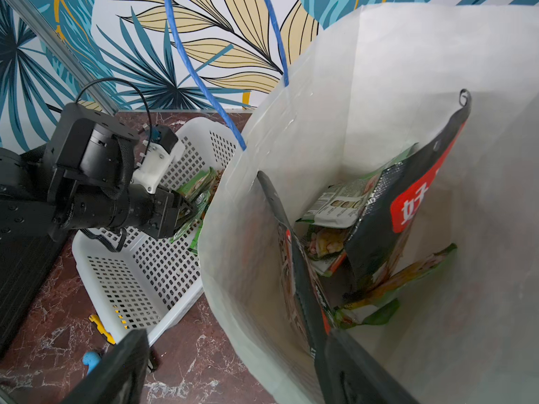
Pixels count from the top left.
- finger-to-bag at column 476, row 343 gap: 17.4 cm
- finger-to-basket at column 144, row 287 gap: 41.8 cm
